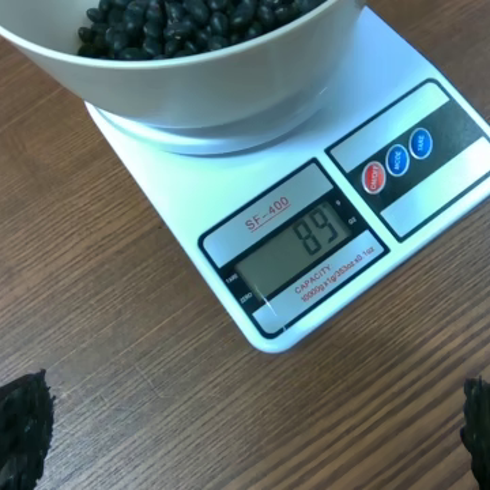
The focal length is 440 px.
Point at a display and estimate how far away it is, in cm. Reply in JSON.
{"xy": [313, 233], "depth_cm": 19.8}
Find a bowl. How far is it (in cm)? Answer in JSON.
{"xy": [210, 89], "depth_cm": 14.5}
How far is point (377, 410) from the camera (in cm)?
19.2
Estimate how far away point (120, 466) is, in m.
0.192
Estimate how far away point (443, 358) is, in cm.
19.7
